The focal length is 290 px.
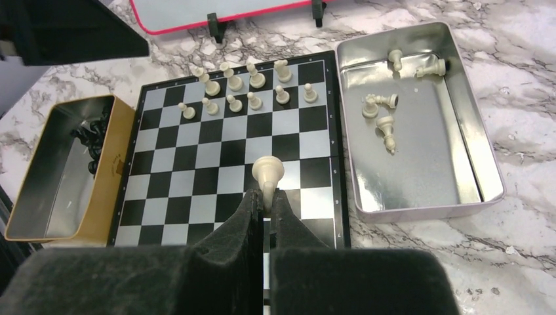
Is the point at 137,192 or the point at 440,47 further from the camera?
the point at 137,192

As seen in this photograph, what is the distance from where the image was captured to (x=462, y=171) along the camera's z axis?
27.2cm

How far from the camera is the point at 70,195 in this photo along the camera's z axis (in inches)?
15.49

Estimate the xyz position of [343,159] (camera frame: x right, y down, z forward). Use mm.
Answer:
(66, 1, 295)

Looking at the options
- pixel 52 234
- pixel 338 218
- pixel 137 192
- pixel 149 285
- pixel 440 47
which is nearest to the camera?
pixel 149 285

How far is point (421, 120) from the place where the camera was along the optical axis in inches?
11.91

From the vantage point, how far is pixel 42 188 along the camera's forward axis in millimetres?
383

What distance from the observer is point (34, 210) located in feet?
1.214

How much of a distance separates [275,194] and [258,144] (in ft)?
0.651

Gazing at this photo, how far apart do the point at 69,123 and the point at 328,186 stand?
39.8cm

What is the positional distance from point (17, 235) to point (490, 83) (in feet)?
1.895

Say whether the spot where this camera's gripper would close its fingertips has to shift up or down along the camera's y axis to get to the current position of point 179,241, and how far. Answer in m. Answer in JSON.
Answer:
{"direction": "down", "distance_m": 0.071}

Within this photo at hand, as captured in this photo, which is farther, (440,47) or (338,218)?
(440,47)

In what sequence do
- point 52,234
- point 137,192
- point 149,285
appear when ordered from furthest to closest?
point 52,234
point 137,192
point 149,285

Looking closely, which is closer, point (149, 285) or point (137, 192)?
point (149, 285)

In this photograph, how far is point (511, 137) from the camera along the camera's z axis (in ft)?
0.902

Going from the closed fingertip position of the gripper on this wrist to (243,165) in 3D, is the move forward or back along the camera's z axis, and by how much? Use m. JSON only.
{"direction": "forward", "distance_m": 0.174}

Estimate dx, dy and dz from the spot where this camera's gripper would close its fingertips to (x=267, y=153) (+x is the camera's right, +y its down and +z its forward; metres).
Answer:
(-0.008, -0.025, 0.171)

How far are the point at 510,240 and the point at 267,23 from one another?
0.389m

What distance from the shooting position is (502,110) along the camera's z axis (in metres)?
0.286

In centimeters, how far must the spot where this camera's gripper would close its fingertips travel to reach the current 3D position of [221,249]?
7.6

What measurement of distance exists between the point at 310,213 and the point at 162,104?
257mm

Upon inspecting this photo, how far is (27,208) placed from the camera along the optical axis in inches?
14.27

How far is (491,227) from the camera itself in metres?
0.252

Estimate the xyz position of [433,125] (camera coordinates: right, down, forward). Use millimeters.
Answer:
(162, -36, 297)

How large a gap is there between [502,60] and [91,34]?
39.3cm

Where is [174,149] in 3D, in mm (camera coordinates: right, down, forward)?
(-133, -12, 358)
